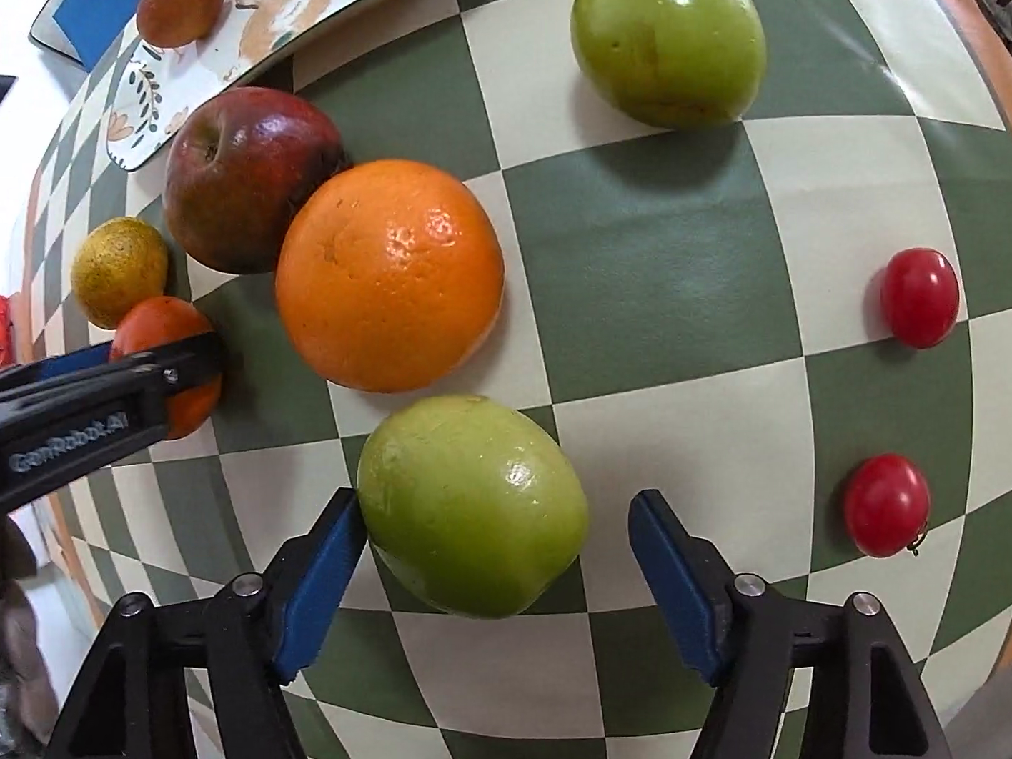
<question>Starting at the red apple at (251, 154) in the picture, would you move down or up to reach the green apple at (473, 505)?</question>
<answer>down</answer>
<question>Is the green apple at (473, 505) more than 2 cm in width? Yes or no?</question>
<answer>yes</answer>
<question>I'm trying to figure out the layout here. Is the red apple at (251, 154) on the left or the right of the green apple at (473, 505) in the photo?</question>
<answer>left</answer>
